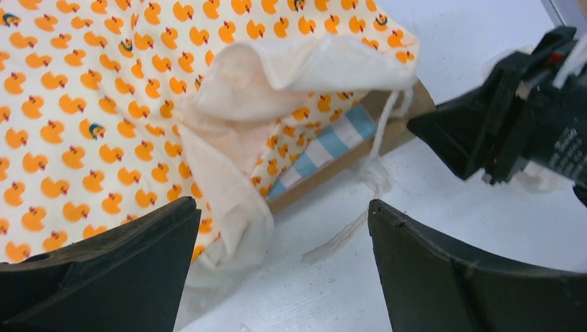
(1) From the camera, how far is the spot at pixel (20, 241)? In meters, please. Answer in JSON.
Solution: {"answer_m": 0.208}
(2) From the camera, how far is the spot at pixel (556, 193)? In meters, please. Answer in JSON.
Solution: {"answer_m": 0.437}
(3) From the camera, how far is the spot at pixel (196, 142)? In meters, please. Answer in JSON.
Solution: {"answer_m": 0.256}
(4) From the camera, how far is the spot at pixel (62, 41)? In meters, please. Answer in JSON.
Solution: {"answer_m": 0.234}
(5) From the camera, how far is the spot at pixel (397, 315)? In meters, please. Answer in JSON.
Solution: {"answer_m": 0.106}
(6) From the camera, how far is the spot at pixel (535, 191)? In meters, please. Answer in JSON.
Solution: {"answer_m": 0.434}
